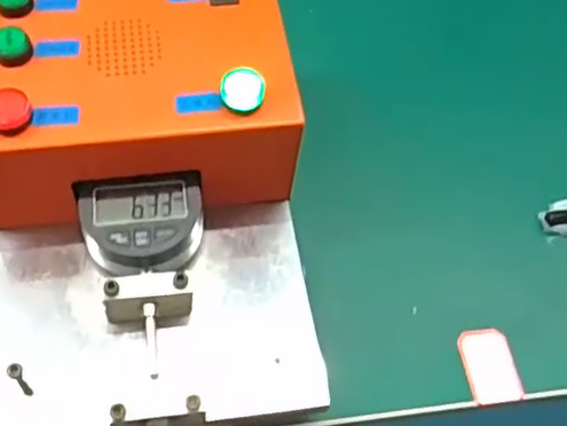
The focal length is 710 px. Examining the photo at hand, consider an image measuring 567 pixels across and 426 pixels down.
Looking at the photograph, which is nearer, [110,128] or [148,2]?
[110,128]

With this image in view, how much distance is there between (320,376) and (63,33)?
195mm

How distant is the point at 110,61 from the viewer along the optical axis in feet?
1.037

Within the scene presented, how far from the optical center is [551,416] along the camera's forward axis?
4.379 ft

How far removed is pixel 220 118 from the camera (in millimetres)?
309

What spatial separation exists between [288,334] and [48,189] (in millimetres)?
132

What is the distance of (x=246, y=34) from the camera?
33.1cm

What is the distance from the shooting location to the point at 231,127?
31.0 cm

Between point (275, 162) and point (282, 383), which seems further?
point (275, 162)

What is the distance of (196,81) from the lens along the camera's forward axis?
31.4cm

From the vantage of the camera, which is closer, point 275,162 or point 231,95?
point 231,95

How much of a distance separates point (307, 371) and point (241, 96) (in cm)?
12.5

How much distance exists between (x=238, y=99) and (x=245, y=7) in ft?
0.196

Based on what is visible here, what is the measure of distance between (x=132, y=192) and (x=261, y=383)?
10.3cm

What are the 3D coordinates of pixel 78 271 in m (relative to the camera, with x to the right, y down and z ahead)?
(-0.097, 0.028, 0.333)

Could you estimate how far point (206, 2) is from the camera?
0.339 meters

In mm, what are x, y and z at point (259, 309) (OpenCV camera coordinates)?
(-12, 45, 333)

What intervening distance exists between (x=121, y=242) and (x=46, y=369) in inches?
2.57

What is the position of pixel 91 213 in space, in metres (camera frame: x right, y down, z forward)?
(-0.087, 0.000, 0.316)

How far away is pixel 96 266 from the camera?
0.335m

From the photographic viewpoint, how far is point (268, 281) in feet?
1.118
